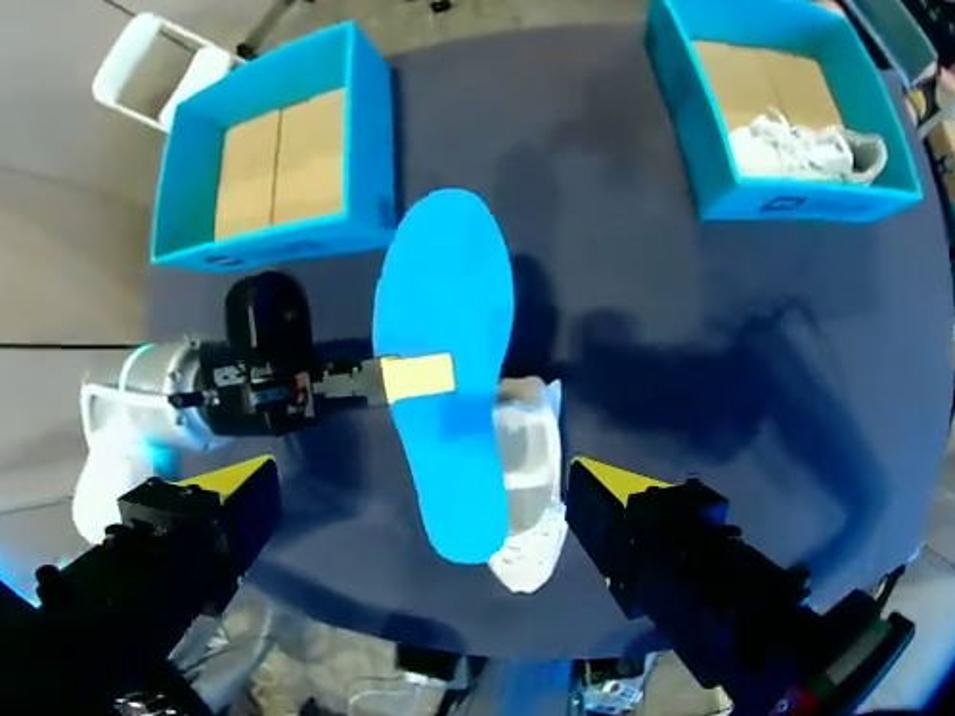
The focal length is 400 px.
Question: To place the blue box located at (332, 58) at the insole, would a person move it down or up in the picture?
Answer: down

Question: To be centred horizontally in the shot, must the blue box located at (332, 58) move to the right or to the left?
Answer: right

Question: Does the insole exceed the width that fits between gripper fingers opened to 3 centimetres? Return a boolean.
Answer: true

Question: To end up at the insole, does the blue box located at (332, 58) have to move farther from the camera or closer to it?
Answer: closer

